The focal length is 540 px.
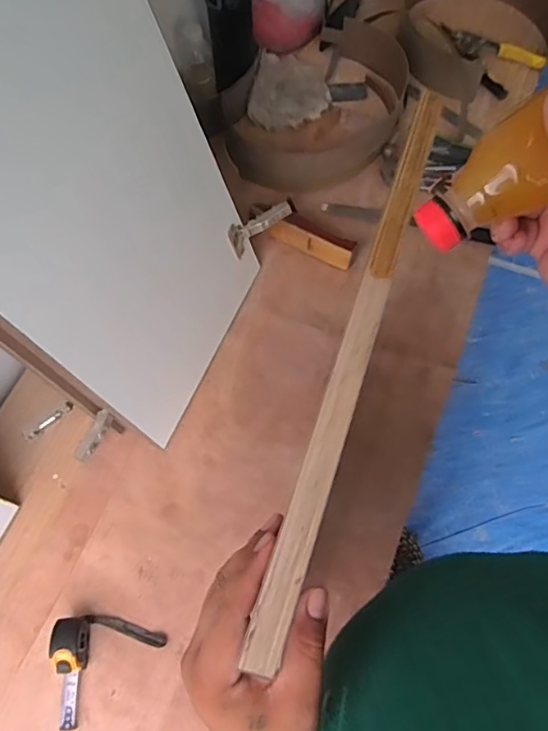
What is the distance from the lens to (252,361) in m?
0.840

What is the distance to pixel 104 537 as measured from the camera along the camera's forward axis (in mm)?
736

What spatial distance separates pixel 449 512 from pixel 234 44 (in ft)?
3.720

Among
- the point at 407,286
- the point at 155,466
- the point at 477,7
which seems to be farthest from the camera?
the point at 477,7

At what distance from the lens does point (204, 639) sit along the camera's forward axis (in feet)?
0.983

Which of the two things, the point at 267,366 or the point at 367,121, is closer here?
the point at 267,366

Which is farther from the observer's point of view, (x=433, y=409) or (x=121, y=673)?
(x=433, y=409)

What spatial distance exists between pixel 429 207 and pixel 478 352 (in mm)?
1299

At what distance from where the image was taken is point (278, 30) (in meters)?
1.063

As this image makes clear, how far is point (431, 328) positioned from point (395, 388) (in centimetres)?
12.1

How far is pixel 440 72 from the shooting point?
1.010m

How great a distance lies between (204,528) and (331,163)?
700 millimetres

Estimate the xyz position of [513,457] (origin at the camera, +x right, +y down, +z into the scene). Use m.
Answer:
(0.622, 0.240, 1.392)

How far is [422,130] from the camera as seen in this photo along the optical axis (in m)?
0.417

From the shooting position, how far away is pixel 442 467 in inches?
53.90

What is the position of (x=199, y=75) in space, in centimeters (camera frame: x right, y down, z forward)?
(-13.4, -52.2, 96.4)

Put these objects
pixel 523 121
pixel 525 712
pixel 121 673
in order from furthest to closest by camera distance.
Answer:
pixel 121 673
pixel 523 121
pixel 525 712

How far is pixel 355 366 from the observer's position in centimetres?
33.9

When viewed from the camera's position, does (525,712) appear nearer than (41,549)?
Yes

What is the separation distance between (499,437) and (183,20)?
118.1 cm

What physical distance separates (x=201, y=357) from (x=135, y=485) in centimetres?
21.2

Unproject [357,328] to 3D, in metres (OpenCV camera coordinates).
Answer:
(0.054, -0.024, 0.346)

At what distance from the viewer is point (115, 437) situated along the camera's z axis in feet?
2.571
